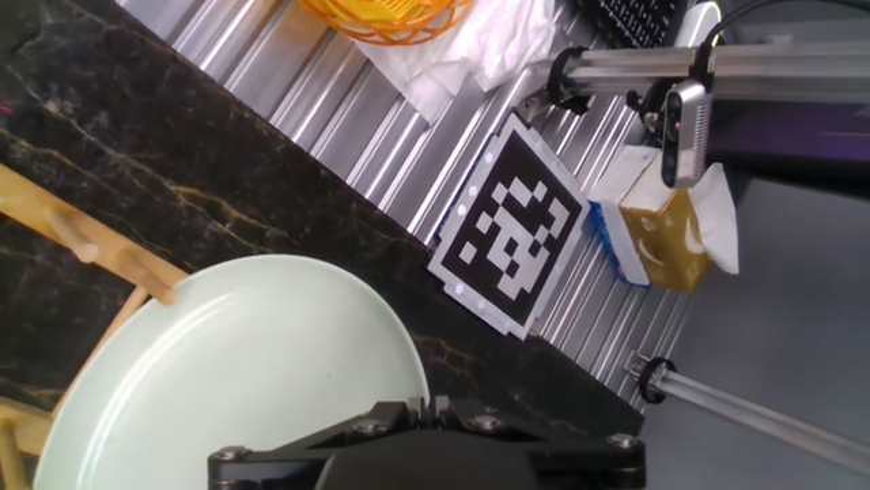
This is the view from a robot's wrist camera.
### Give your best guess for how wide the tissue box seen at (657, 206) is. Answer in mm. Reply in plain English.
The physical width of the tissue box seen at (657, 206) comes out to 71 millimetres.

### If you measured the tissue box seen at (657, 206) with a tape, what would you get along its longest side? Answer in mm. Reply in plain English.
The span of the tissue box seen at (657, 206) along its longest direction is 149 millimetres.

